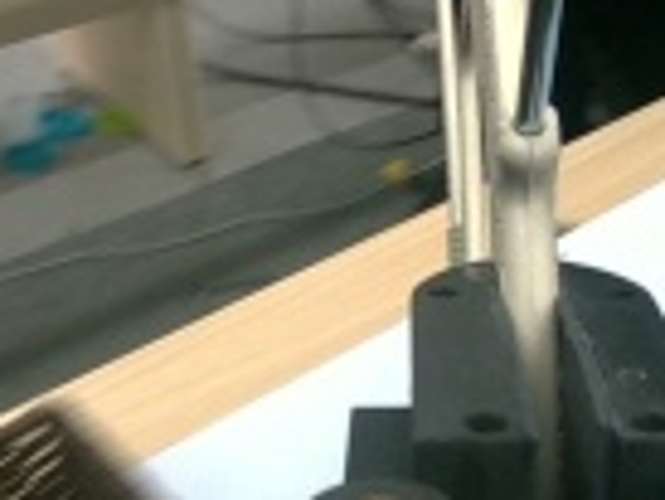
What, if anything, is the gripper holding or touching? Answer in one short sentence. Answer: A pale cream, upright rod-like part sits between the dark grey jaws.
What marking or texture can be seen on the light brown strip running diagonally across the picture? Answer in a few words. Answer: Faint wood grain
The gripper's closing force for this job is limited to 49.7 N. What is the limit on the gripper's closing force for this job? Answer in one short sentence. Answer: The closing force is limited to 49.7 N.
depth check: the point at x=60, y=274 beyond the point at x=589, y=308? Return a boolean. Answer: True
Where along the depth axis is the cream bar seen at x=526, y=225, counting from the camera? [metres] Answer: 0.11 meters.
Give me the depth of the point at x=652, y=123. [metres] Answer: 0.77 meters.
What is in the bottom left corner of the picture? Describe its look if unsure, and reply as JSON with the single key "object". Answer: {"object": "blurry dark brown item with pale streaks"}
